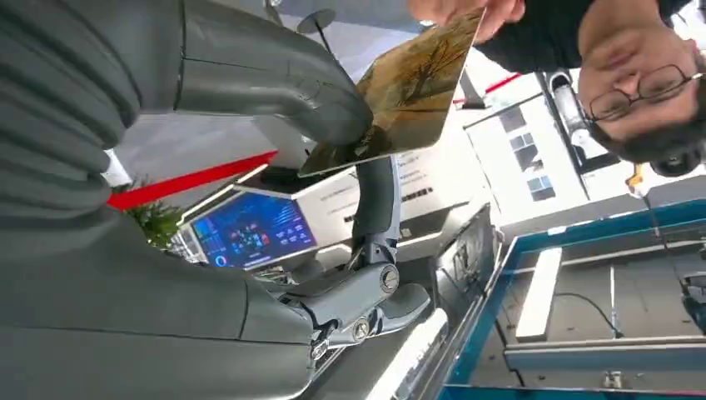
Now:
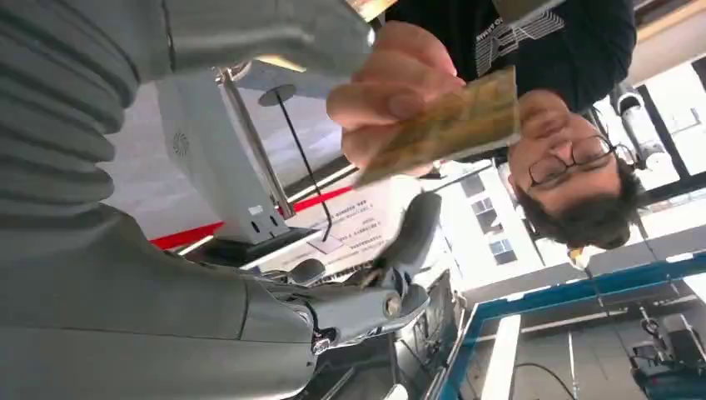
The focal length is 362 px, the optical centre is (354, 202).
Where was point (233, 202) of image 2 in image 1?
[286, 130]
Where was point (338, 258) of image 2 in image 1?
hidden
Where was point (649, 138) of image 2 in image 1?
out of view
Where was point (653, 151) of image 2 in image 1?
out of view
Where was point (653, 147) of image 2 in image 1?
out of view
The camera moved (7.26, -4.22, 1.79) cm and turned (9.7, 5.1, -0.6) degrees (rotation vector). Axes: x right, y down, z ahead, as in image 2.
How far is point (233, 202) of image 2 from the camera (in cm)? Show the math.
Match in image 1: (286, 130)
Lens distortion: small
Without the rotation = (286, 130) rotated by (-9.7, -5.1, 0.6) degrees = (254, 191)
Shift in x = 254 − 233 = 21 px
Pixels from centre = 254 − 354 = -100 px
Depth = (focal length × move right − pixels from centre × move ahead) / shift = (362 × 7.26 − (-100) × 1.79) / 21 = (2628.12 − (-179)) / 21 = 2807.12 / 21 = 133.7 cm
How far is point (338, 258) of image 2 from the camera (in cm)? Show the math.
Match in image 1: hidden, so can't triangulate
Depth ≈ 627.1 cm
